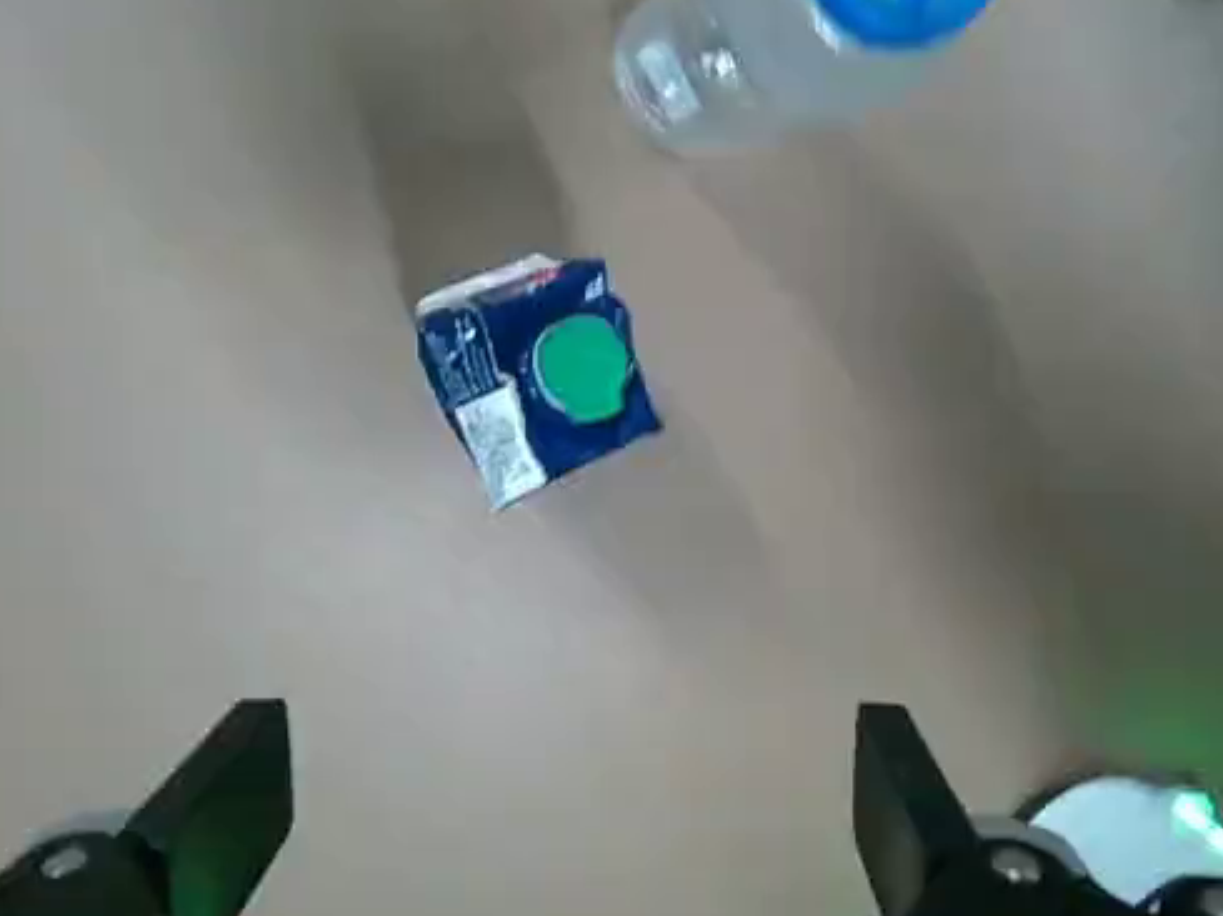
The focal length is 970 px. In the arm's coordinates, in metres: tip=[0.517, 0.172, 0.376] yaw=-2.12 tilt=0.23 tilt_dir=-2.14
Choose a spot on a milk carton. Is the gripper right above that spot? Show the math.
Milk carton: pixel (536, 374)
Going straight down, the gripper lands at: (493, 484)
Error right in the picture ≈ 0.015 m
Error up in the picture ≈ 0.036 m
Picture right, in the arm's axes = (cos(yaw), sin(yaw)) = (cos(-2.12), sin(-2.12)) = (-0.522, -0.853)
Picture up, in the arm's axes = (-sin(yaw), cos(yaw)) = (0.853, -0.522)
Move = error right * picture right + error up * picture up = 0.015 * (-0.522, -0.853) + 0.036 * (0.853, -0.522) = (0.023, -0.032) m
New position = tip + move = (0.517, 0.172) + (0.023, -0.032) = (0.540, 0.140) m
Length of the move = sqrt(0.023^2 + (-0.032)^2) = 0.039 m
Lined up (within 0.02 m)? 0.039 >= 0.02, so no
